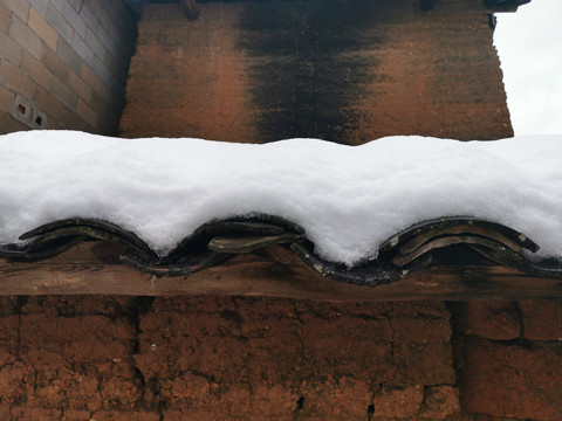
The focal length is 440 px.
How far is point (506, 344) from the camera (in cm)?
223.4
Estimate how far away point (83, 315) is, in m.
2.347
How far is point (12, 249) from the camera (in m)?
1.876
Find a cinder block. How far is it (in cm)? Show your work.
Position in the image: (26, 38)
Edge pixels: (12, 20), (41, 54)
Size in the image = √((41 − 12)² + (54 − 20)²) = 45 px
Actual size ≈ 33.0 cm
Distance from the camera = focal length × actual size / size in the image = 440 × 33.0 / 45 = 322.7 cm
